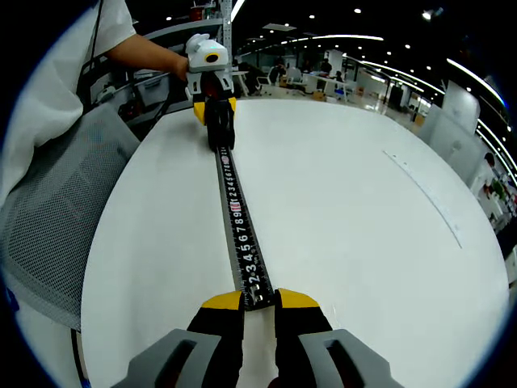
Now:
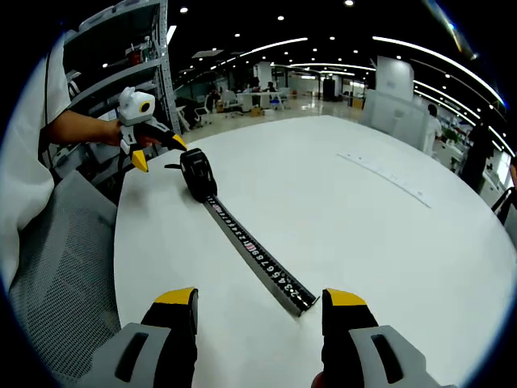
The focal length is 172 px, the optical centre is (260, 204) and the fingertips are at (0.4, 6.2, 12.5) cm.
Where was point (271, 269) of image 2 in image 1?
[244, 239]
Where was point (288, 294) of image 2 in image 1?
[246, 277]
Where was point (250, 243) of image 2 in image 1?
[237, 203]
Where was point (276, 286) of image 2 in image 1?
[237, 262]
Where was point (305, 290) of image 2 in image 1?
[267, 280]
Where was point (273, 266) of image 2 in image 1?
[248, 236]
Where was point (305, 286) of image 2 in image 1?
[269, 276]
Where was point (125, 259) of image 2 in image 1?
[122, 190]
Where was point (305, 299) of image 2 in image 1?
[263, 292]
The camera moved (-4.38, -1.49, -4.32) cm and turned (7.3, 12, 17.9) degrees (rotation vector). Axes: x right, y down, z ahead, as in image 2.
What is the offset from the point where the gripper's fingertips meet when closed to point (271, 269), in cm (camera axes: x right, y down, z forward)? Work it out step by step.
In image 1: (244, 239)
Lens distortion: small
Without the rotation = (244, 239) rotated by (-7.3, -12, -17.9) degrees = (222, 273)
Parallax in x = 222 - 271 = -49 px
Pixels from centre = 222 - 260 = -38 px
Depth = (focal length · move right - pixels from centre · move ahead) / parallax = (172 · (-4.38) - (-38) · (-4.32)) / (-49) = (-753.36 - 164.16) / (-49) = -917.52 / (-49) = 18.7 cm
Right of the camera ≈ 1.3 cm
Down from the camera ≈ 7.4 cm
Offset = (right, down, depth) - fingertips = (1.3, 7.4, 18.7) - (0.4, 6.2, 12.5) = (0.9, 1.2, 6.2) cm
Between the fingers? no
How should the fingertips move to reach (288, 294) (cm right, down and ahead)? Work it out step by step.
In image 1: (246, 277)
Lens distortion: significant, but it mostly cancels in the depth
Without the rotation = (246, 277) rotated by (-7.3, -12, -17.9) degrees = (236, 313)
Parallax in x = 236 - 288 = -52 px
Pixels from centre = 236 - 260 = -24 px
Depth = (focal length · move right - pixels from centre · move ahead) / parallax = (172 · (-4.38) - (-24) · (-4.32)) / (-52) = (-753.36 - 103.68) / (-52) = -857.04 / (-52) = 16.5 cm
Right of the camera ≈ 3.0 cm
Down from the camera ≈ 9.7 cm
Offset = (right, down, depth) - fingertips = (3.0, 9.7, 16.5) - (0.4, 6.2, 12.5) = (2.6, 3.5, 4.0) cm
Between the fingers? no
